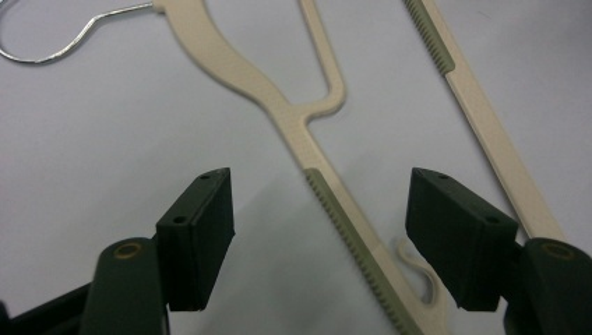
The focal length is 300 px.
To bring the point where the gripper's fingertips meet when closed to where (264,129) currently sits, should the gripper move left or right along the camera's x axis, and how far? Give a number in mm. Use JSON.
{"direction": "left", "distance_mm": 23}

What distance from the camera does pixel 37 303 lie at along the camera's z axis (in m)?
0.113

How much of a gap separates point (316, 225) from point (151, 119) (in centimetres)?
8.6

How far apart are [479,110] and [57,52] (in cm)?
19.8

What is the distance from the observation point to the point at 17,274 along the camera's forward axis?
4.57 inches

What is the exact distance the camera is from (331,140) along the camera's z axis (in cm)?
13.2

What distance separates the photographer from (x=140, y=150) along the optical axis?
0.427ft

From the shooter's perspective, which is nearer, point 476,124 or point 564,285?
point 564,285

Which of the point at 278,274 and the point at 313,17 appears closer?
the point at 278,274

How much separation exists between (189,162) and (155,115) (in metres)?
0.028

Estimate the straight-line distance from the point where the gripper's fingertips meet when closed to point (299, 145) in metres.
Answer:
0.024

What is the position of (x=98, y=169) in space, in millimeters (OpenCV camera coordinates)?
(-84, 1, 128)

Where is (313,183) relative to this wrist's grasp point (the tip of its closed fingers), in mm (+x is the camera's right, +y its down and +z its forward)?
(-2, -1, 11)

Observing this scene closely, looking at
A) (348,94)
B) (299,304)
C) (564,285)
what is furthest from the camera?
(348,94)

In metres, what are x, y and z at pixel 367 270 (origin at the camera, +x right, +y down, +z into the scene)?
(0.027, 0.039, 0.115)

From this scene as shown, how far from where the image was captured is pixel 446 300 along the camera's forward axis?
11.4cm

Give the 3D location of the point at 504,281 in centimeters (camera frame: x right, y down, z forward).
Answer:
(4.7, 2.6, 6.8)

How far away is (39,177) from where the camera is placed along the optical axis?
12.7 cm

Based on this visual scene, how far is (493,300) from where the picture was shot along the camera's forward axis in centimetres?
7.0

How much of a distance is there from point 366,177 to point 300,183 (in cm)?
2.8

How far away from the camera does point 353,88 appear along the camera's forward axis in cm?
13.8

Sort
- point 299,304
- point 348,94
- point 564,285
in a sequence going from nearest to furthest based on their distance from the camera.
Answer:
point 564,285 → point 299,304 → point 348,94

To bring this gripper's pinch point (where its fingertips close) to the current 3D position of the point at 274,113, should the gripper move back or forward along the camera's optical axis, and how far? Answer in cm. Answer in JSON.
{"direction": "forward", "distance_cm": 2.0}

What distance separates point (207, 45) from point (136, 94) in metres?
0.040

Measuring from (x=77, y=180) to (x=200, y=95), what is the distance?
0.206ft

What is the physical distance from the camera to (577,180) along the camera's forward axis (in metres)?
0.127
